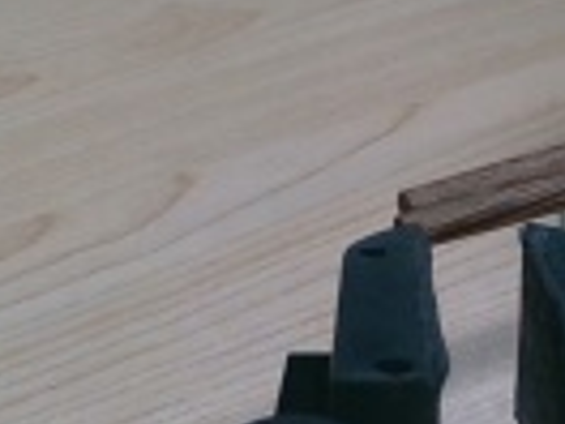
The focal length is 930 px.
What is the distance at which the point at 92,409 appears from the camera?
0.180 metres

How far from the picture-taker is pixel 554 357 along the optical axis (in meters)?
0.087

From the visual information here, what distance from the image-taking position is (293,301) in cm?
19.9

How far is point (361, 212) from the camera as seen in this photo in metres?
0.219

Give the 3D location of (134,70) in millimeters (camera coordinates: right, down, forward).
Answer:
(-39, -38, 263)

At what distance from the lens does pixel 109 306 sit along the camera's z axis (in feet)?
0.655

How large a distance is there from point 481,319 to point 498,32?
0.115 meters

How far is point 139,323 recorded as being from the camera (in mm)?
195

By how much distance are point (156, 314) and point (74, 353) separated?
1.8cm

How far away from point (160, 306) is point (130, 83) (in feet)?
0.269

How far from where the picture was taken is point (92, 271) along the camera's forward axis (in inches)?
8.14

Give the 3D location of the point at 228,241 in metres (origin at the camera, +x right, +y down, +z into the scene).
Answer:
(-0.011, 0.007, 0.212)

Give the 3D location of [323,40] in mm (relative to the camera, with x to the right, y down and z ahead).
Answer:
(13, -49, 273)

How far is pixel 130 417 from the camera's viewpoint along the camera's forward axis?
178 millimetres

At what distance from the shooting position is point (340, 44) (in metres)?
0.272
